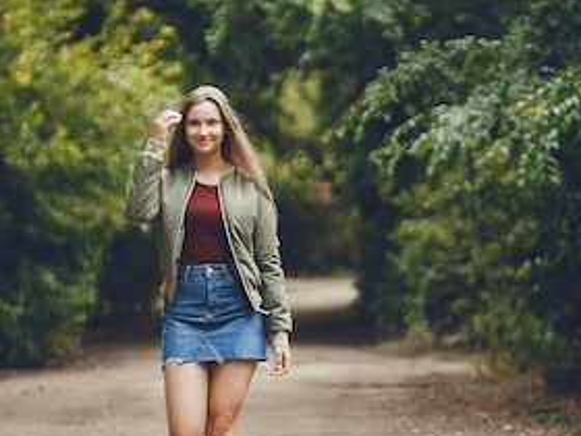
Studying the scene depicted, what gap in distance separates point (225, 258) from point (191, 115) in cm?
67

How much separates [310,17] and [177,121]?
41.0 feet

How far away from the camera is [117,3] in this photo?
2392 centimetres

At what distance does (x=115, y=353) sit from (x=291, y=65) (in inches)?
218

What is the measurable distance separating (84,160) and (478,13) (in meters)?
5.17

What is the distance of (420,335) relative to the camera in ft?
85.3

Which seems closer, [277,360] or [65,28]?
[277,360]

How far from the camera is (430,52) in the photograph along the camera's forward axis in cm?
1582

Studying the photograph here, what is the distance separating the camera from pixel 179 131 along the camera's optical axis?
26.8 ft

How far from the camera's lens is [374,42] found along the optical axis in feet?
69.8

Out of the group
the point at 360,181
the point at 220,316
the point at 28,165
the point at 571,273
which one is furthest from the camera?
the point at 360,181

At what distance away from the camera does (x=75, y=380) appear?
21.3 meters

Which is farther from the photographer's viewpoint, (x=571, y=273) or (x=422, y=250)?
(x=422, y=250)

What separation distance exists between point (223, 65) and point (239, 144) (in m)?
19.9

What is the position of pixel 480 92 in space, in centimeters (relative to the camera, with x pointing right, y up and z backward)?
(155, 103, -1435)

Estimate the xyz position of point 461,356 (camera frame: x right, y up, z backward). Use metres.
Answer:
(2.37, -1.91, -24.32)

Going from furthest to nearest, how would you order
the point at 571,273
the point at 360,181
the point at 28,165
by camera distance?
the point at 360,181
the point at 28,165
the point at 571,273

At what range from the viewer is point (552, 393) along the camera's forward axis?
51.8 ft

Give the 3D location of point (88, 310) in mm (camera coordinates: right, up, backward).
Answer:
(-3131, -1432, -26830)

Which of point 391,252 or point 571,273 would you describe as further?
point 391,252

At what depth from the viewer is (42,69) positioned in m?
20.6

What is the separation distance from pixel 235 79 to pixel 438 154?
13.2m

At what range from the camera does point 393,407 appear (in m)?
16.9
